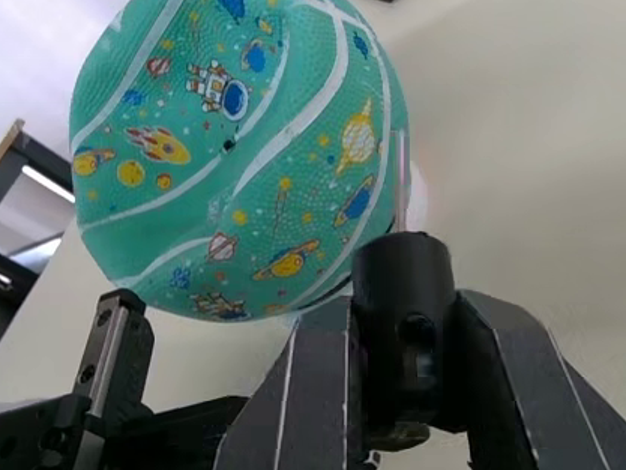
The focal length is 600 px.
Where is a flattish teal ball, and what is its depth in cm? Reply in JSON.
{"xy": [237, 111], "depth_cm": 24.5}
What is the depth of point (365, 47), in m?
0.247
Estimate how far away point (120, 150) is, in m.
0.263
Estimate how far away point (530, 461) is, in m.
0.064
